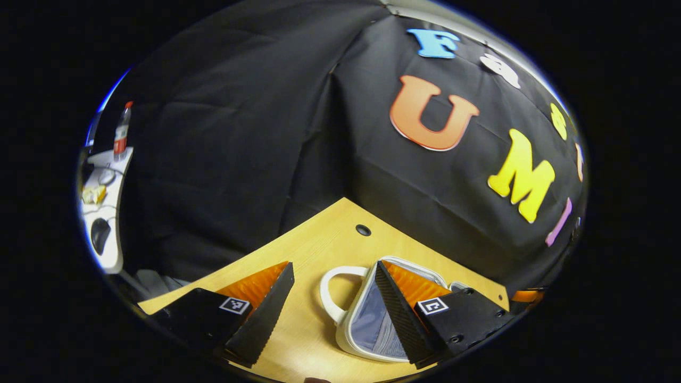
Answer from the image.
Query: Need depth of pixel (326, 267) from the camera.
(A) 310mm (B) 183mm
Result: A
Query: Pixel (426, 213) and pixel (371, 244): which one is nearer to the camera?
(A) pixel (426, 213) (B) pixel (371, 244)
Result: B
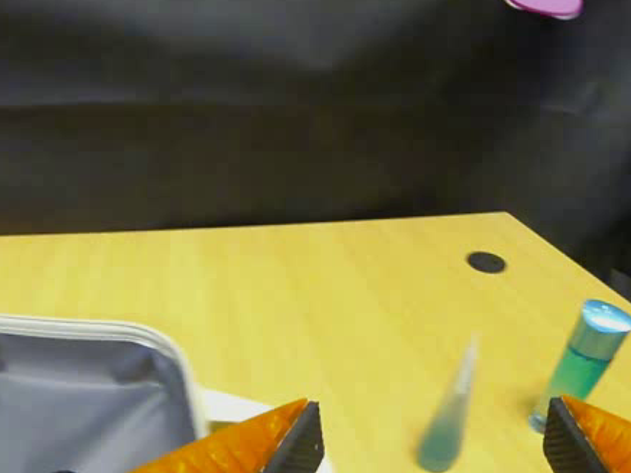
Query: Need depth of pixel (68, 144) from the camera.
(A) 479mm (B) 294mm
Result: A
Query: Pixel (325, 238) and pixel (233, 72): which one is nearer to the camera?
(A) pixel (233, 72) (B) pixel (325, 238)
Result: A
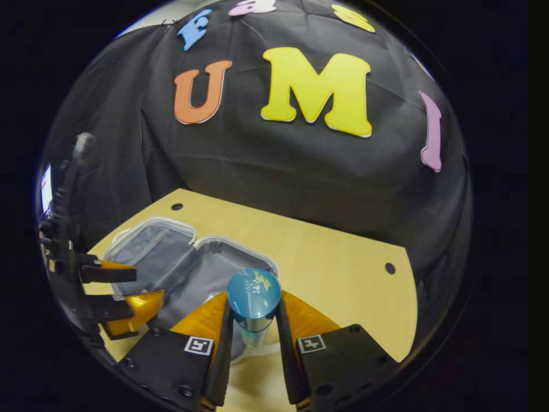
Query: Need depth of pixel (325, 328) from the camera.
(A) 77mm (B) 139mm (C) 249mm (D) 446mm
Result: A
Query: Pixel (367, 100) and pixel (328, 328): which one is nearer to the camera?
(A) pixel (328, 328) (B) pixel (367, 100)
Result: A
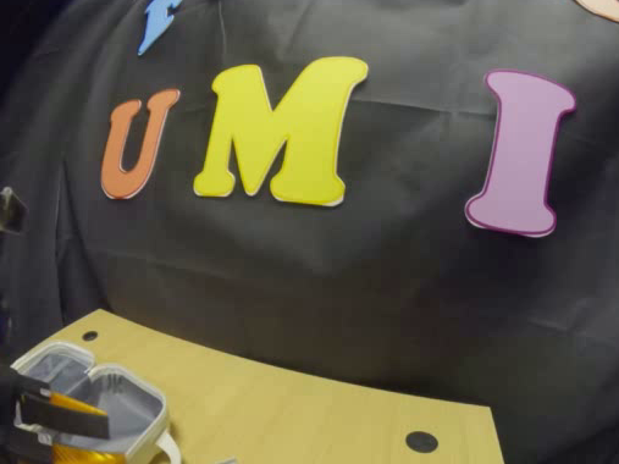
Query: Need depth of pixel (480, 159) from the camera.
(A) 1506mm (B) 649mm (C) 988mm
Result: B
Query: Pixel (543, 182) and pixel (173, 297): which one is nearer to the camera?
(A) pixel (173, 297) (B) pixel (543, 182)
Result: B
